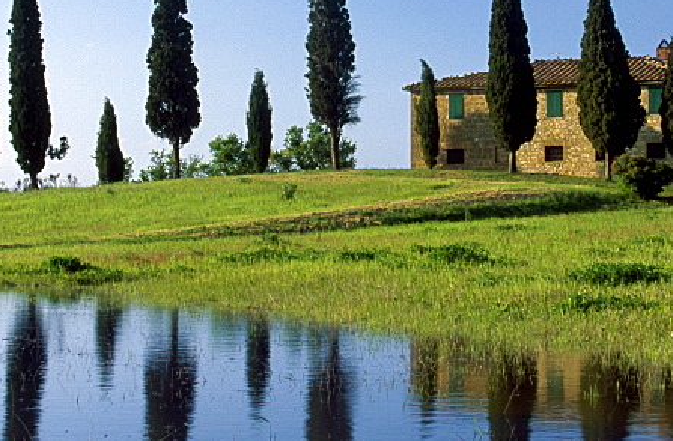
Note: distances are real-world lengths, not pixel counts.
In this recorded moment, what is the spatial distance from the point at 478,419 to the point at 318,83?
61666 millimetres

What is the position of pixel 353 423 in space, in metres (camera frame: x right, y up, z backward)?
(0.16, -1.94, -11.65)

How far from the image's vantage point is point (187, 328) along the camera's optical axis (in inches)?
747

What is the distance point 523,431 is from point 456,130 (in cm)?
6250

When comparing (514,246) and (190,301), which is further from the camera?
(514,246)

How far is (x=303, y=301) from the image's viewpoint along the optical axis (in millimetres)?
21458

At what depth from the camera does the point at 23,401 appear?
1322 cm

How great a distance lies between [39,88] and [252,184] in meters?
15.0

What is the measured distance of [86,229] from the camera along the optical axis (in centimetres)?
4803

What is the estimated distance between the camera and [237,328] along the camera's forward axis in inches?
740

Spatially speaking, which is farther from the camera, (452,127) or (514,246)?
(452,127)

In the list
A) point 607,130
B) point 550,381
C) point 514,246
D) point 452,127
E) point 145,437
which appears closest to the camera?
point 145,437

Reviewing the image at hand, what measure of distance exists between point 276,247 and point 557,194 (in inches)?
721

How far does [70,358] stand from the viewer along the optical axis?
16.1 meters

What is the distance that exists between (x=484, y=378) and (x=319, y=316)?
20.7ft

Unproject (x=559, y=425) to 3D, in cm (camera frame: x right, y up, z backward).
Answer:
(205, -188, -1111)

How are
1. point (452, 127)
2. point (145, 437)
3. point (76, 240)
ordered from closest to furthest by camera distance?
point (145, 437)
point (76, 240)
point (452, 127)

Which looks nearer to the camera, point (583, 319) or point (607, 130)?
point (583, 319)

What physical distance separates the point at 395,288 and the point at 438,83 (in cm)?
5232

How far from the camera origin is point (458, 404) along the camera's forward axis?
12.3 metres

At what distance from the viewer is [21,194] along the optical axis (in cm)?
6182

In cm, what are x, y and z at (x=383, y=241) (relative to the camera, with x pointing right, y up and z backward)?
(138, -61, -3535)

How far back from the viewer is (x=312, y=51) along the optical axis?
238ft
